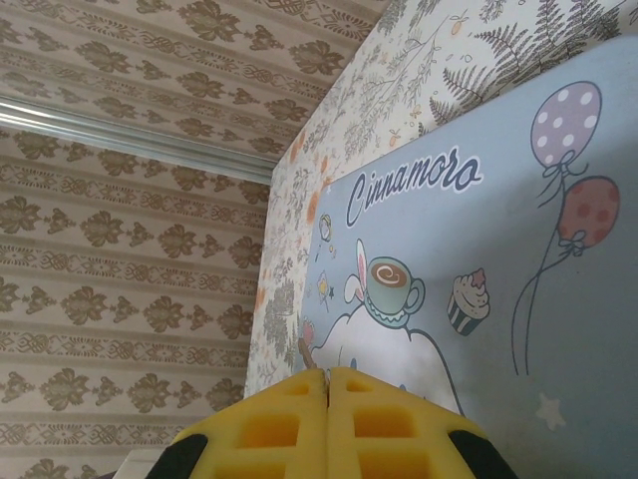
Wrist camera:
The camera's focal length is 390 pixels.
<question>Estimate depth: the spot at pixel x=127, y=56. Measure in centimetres.</question>
<answer>Approximately 54.1 cm.</answer>
<question>does the spot at pixel x=235, y=388 sit further than 30 cm away from the lens
Return a boolean.</question>
<answer>True</answer>
<question>In terms of distance to the camera, which is greater: the spot at pixel x=394, y=192 or the spot at pixel x=76, y=394?</question>
<answer>The spot at pixel x=76, y=394.</answer>
<question>Say which is more distant from the camera: the spot at pixel x=122, y=383 or the spot at pixel x=257, y=249.</question>
<answer>The spot at pixel x=257, y=249.</answer>
<question>Find the real distance, not the image one, between the spot at pixel x=95, y=143 and the spot at pixel x=76, y=394. Measure in centimetres.</question>
<answer>Approximately 45.6 cm.</answer>
<question>Tell me the distance from the viewpoint to the spot at pixel x=95, y=143. Measure in centimetres.</question>
<answer>Approximately 73.6 cm.</answer>
<question>Could you tell me how far apart the spot at pixel x=122, y=383 and the spot at pixel x=127, y=56 really are? Measure in centimetres.</question>
<answer>Approximately 54.0 cm.</answer>
